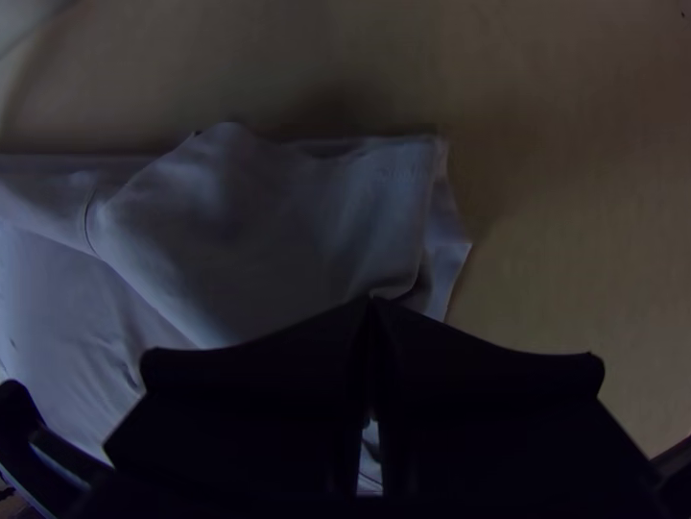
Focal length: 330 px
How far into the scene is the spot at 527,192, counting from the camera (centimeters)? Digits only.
17.7
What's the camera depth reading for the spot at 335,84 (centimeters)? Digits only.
18.1
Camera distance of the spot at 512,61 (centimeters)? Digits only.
16.7
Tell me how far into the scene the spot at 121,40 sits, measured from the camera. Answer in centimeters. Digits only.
19.4
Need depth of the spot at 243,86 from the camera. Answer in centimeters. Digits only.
18.7
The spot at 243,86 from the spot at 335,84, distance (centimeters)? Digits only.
6.2
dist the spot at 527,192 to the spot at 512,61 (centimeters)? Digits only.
9.0
